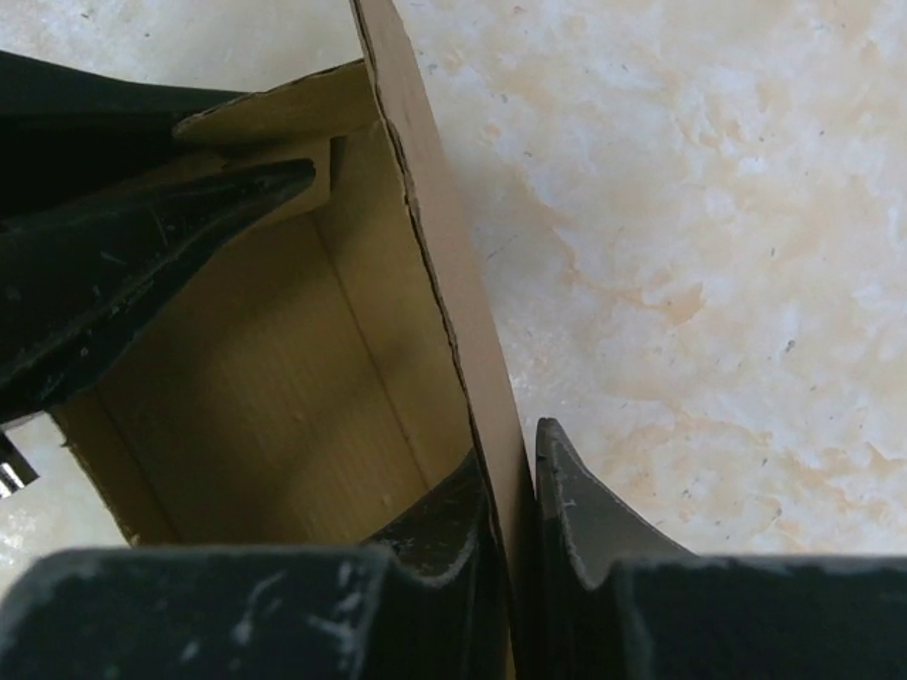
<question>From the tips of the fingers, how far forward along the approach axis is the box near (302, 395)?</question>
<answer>52 mm.</answer>
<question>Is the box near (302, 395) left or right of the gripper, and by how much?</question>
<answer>Left: 85 mm.</answer>
